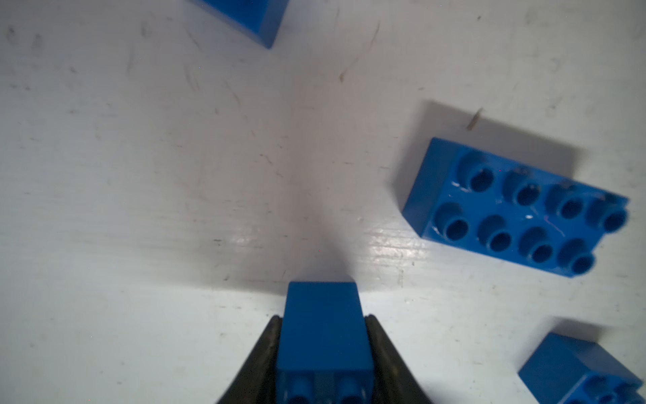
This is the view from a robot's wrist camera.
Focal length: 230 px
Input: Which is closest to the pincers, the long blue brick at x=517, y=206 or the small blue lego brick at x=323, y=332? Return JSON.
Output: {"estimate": "small blue lego brick"}
